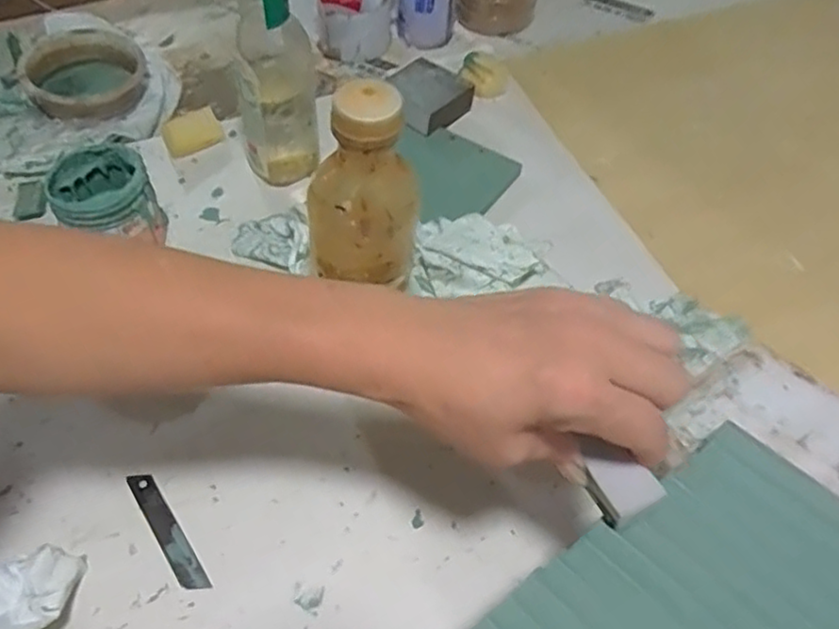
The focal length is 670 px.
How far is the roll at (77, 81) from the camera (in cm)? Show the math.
Edges: (21, 75), (148, 75)
Real span ≈ 13.6 cm
Span in the image = 148 - 21 = 127 px
Distance from the camera = focal length * real span / span in the image = 670 * 13.6 / 127 = 71.7 cm
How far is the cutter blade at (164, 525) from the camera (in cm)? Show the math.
Edges: (136, 475), (199, 590)
Real span ≈ 9.0 cm
Span in the image = sqrt((199 - 136)^2 + (590 - 475)^2) = 131 px
Distance from the camera = focal length * real span / span in the image = 670 * 9.0 / 131 = 46.0 cm
